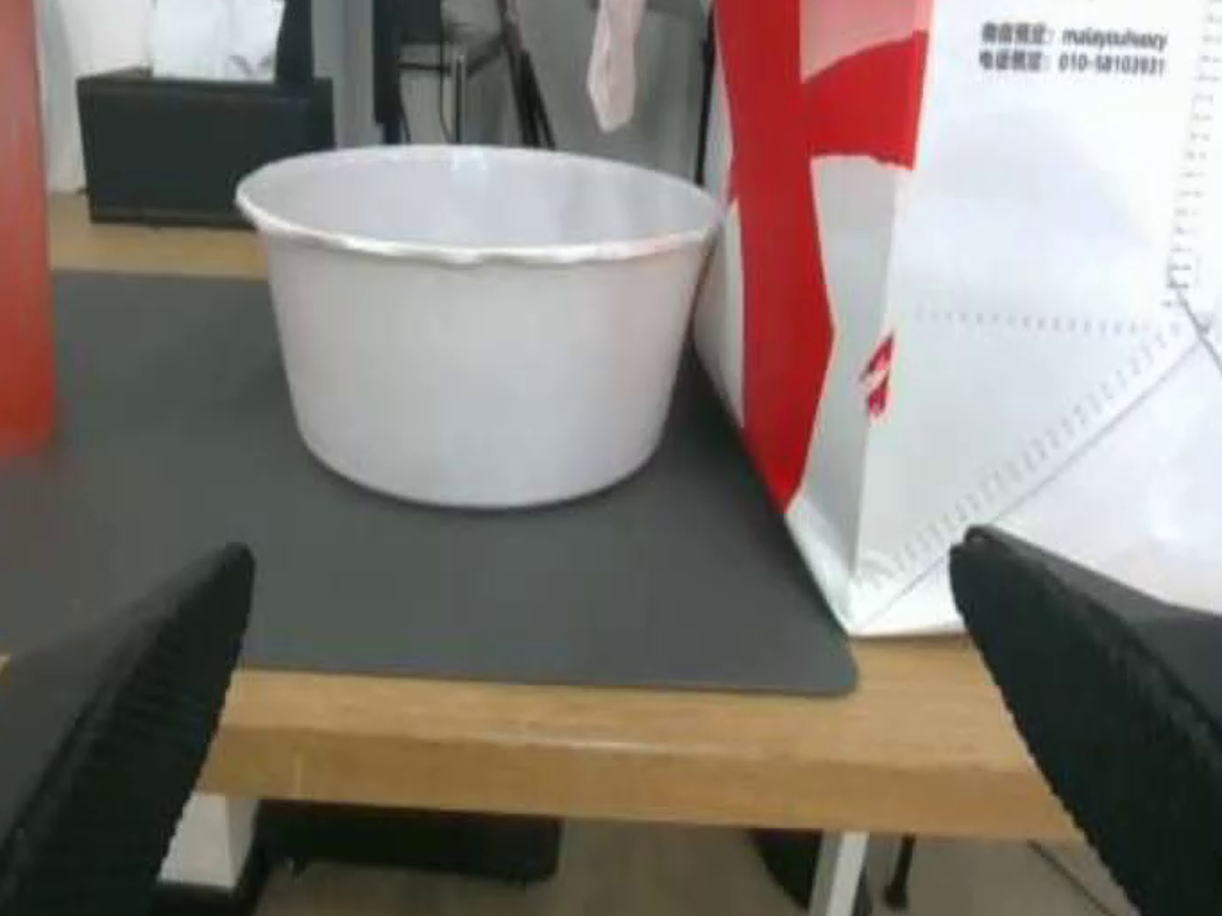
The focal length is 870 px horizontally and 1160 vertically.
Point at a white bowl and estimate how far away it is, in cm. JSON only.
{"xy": [482, 303], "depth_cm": 33.4}
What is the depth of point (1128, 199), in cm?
28.0
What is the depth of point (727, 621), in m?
0.322
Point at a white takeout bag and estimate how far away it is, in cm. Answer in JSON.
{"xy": [1047, 154], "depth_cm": 27.8}
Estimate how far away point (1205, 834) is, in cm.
8.0
